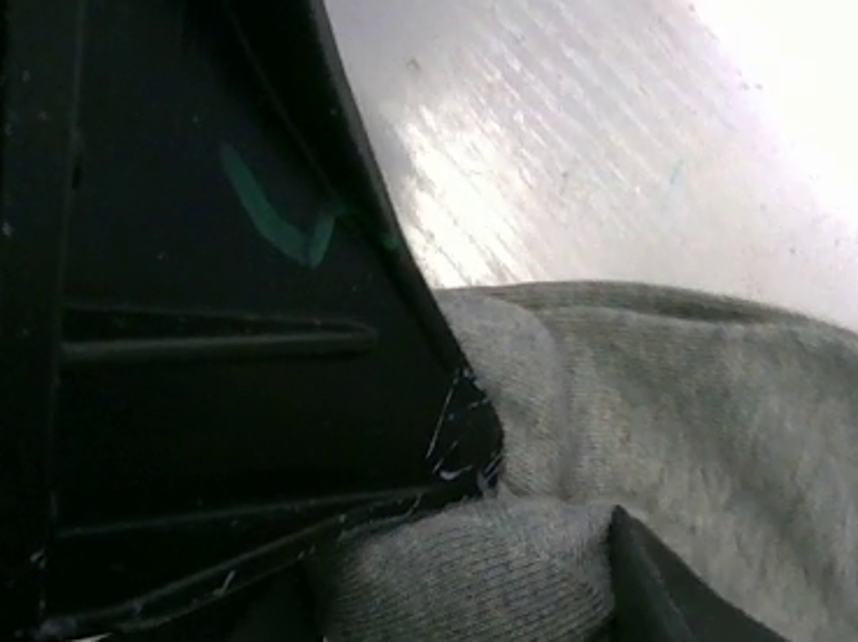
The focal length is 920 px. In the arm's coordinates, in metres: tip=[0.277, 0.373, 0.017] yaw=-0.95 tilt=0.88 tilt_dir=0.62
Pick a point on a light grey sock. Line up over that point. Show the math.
Light grey sock: at (849, 489)
Spot straight below the gripper: (467, 539)
Offset right in the picture ≈ 0.063 m
Offset up in the picture ≈ 0.008 m
Picture right, in the arm's axes = (cos(yaw), sin(yaw)) = (cos(-0.95), sin(-0.95)) = (0.582, -0.813)
Picture up, in the arm's axes = (-sin(yaw), cos(yaw)) = (0.813, 0.582)
Move = offset right · picture right + offset up · picture up = 0.063 · (0.582, -0.813) + 0.008 · (0.813, 0.582) = (0.043, -0.047) m
New position = tip + move = (0.277, 0.373) + (0.043, -0.047) = (0.320, 0.326) m
Length of the move = √(0.043² + (-0.047)²) = 0.064 m
Lined up already (within 0.02 m)? 0.064 ≥ 0.02, so no
